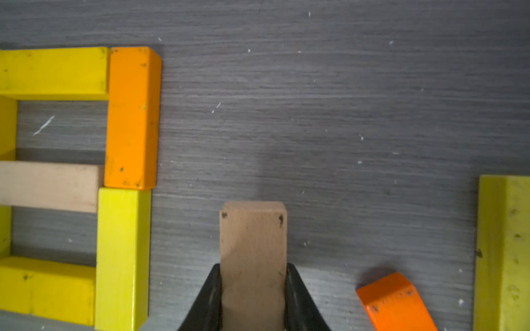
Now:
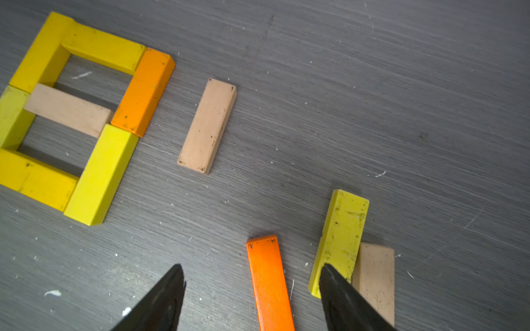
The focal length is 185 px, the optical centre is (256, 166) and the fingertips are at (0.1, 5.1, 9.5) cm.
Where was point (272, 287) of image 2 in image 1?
out of view
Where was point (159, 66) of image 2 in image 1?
[140, 71]
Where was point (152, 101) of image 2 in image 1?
[149, 131]
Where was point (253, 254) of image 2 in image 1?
[383, 319]
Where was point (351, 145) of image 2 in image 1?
[494, 88]
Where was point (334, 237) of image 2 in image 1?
[520, 260]
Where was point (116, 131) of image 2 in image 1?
[116, 195]
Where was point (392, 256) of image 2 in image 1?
out of view
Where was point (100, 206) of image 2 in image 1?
[137, 304]
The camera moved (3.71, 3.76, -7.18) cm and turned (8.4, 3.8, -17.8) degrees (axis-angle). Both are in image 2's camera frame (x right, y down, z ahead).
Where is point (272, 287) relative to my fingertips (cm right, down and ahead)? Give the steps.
Same point in image 1: out of view, so can't triangulate
Depth ≈ 16.0 cm
Right of the camera ≈ 1.4 cm
Down from the camera ≈ 9.8 cm
From the fingertips = (right, down, depth) - fingertips = (1.4, 9.8, 16.0) - (0.1, 5.1, 9.5) = (1.3, 4.7, 6.5) cm
Is that point where the fingertips would close? no
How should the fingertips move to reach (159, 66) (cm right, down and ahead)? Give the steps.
Same point in image 1: (140, 71)
Lens distortion: small
Without the rotation = (140, 71) rotated by (-8.4, -3.8, 17.8) degrees = (162, 69)
Parallax in x = 162 - 159 = 3 px, too small to triangulate
Depth ≈ 19.8 cm
Right of the camera ≈ -10.3 cm
Down from the camera ≈ -10.0 cm
From the fingertips = (right, down, depth) - fingertips = (-10.3, -10.0, 19.8) - (0.1, 5.1, 9.5) = (-10.4, -15.1, 10.3) cm
Is that point where the fingertips would close? no
